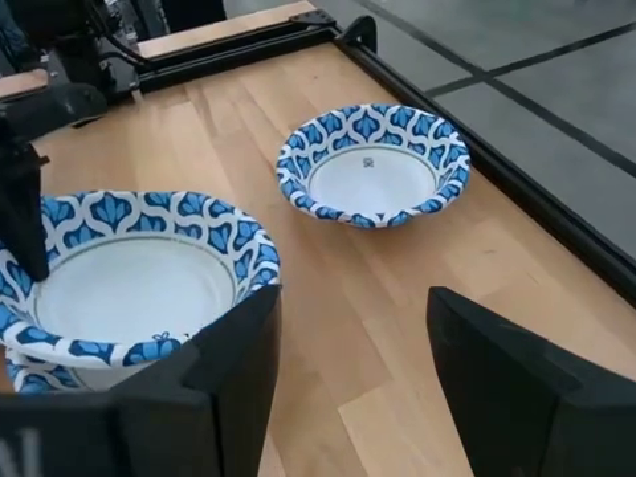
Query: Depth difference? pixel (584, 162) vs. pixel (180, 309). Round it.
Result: About 143 cm.
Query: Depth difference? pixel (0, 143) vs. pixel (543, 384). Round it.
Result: About 19 cm.
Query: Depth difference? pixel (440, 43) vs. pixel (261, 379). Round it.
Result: About 247 cm.
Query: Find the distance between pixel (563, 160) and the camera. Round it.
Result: About 176 cm.
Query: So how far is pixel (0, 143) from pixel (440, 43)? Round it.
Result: About 271 cm.
